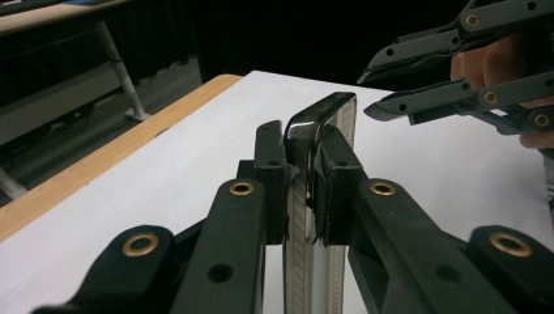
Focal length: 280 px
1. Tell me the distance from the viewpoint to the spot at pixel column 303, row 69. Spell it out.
one hundred thirty-five centimetres
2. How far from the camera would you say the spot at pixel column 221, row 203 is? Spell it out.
seven centimetres
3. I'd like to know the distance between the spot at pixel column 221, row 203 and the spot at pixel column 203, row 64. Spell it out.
one hundred fifty-two centimetres
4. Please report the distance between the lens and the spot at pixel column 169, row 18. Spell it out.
two hundred twenty-three centimetres
